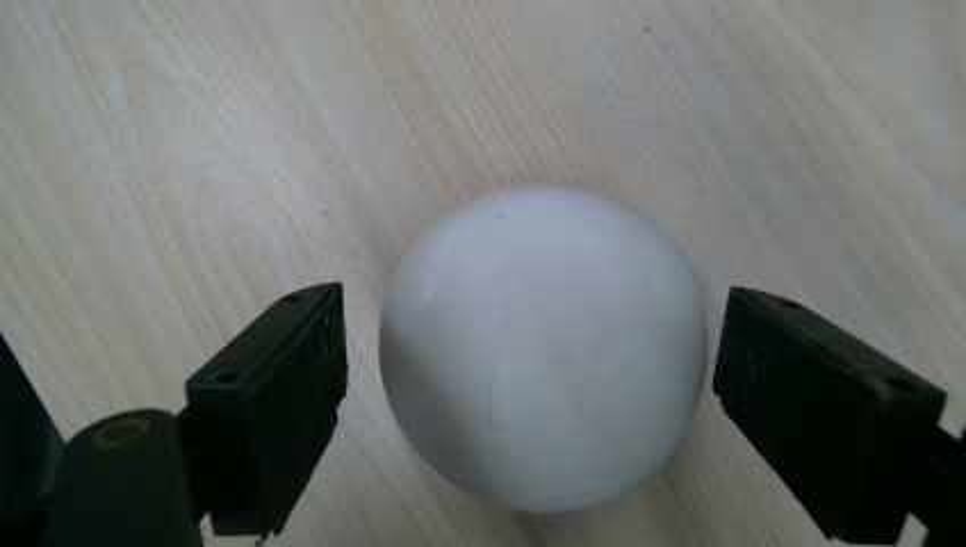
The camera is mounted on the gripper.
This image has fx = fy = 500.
The true width of the white ball is 6 cm.
